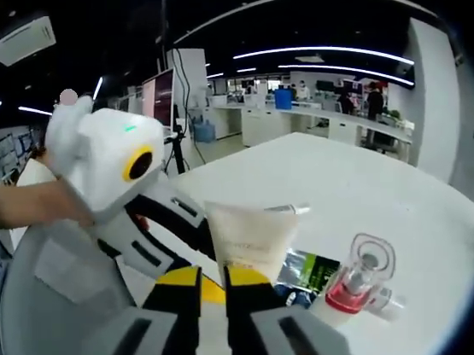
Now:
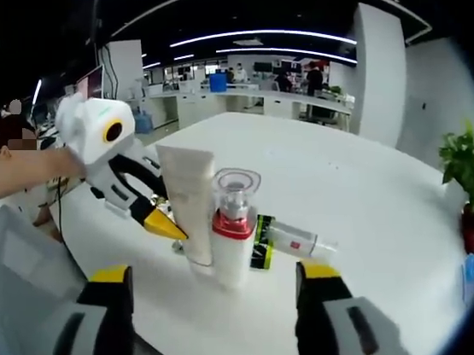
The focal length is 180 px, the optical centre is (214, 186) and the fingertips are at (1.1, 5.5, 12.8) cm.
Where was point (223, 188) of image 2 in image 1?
[360, 262]
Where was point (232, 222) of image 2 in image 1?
[351, 297]
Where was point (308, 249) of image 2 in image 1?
[380, 304]
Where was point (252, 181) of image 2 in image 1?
[388, 258]
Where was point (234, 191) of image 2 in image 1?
[368, 269]
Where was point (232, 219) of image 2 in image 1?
[352, 294]
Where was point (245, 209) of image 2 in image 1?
[367, 287]
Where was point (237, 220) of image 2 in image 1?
[355, 295]
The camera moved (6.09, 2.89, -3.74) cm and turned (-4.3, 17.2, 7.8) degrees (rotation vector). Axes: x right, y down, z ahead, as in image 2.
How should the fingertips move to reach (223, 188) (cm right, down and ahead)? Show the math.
Match in image 1: (360, 262)
Lens distortion: too large to triangulate
Depth by eye ≈ 13.8 cm
Right of the camera = (x − centre x) × depth ÷ focal length = (223 − 214) × 13.8 ÷ 180 = 0.7 cm
Down from the camera = (y − centre y) × depth ÷ focal length = (188 − 186) × 13.8 ÷ 180 = 0.2 cm
From the fingertips = (right, down, depth) − fingertips = (0.7, 0.2, 13.8) − (1.1, 5.5, 12.8) = (-0.4, -5.3, 1.0) cm
Would closing now pinch that exact spot? no
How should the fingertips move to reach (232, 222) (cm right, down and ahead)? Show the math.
Match in image 1: (351, 297)
Lens distortion: too large to triangulate
Depth by eye ≈ 15.0 cm
Right of the camera = (x − centre x) × depth ÷ focal length = (232 − 214) × 15.0 ÷ 180 = 1.5 cm
Down from the camera = (y − centre y) × depth ÷ focal length = (222 − 186) × 15.0 ÷ 180 = 3.0 cm
From the fingertips = (right, down, depth) − fingertips = (1.5, 3.0, 15.0) − (1.1, 5.5, 12.8) = (0.4, -2.5, 2.2) cm
Would closing now pinch that exact spot? no
